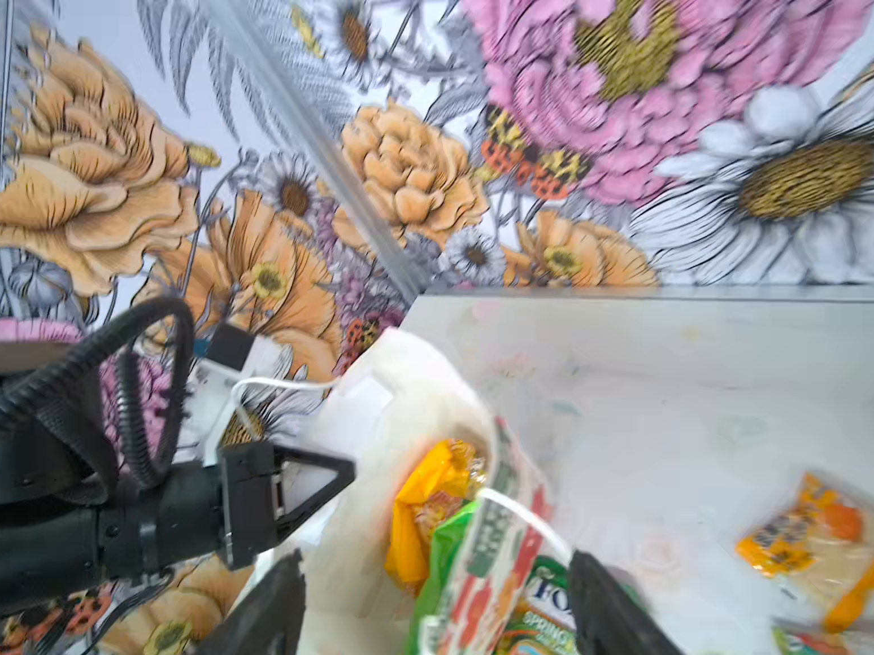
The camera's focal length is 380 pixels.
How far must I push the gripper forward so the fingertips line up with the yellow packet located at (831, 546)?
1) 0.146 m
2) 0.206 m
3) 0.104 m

1) 0.146 m

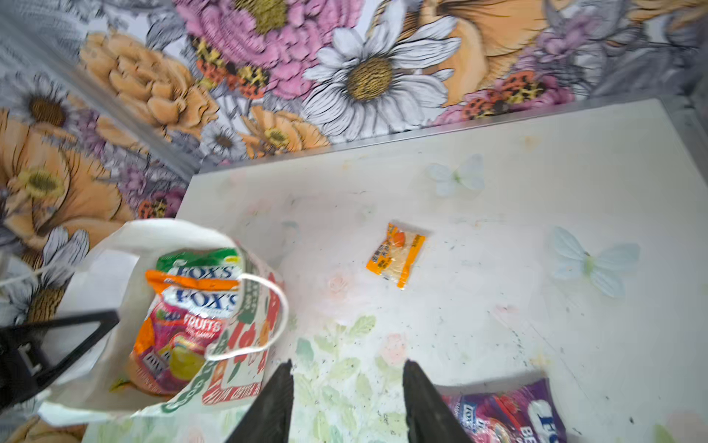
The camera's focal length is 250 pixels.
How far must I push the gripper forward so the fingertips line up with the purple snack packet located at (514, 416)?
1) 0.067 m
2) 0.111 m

2) 0.111 m

